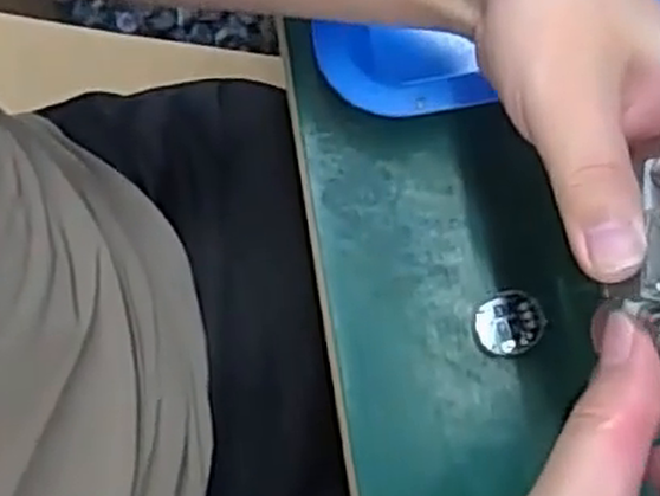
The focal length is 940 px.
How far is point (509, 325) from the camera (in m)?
0.38
